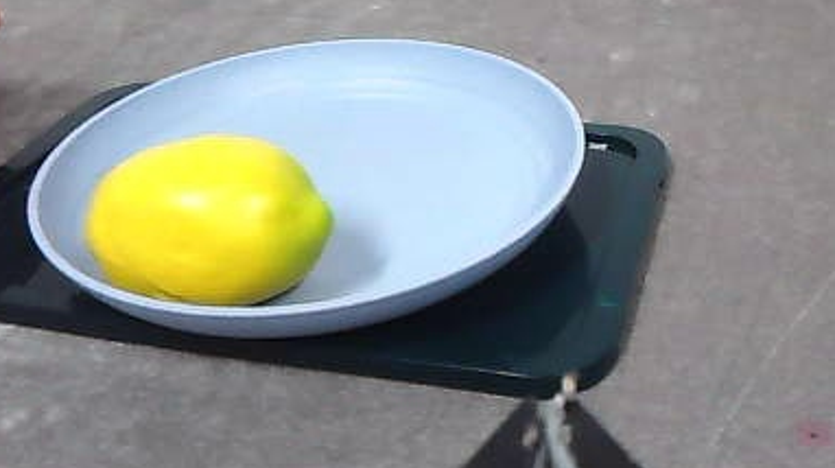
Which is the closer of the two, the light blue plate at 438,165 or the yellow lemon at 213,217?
the yellow lemon

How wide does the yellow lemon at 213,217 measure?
7.6 centimeters

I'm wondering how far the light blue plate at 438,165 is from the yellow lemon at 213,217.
11.7 centimeters

